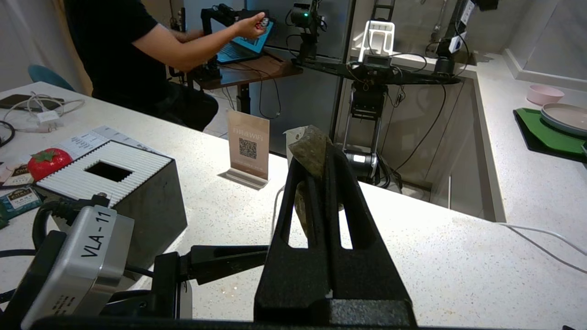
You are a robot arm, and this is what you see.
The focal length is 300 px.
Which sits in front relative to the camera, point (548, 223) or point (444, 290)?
Point (444, 290).
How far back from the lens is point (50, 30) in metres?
About 2.10 m.
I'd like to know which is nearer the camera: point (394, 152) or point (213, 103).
Point (213, 103).
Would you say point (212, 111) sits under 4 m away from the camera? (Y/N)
Y.
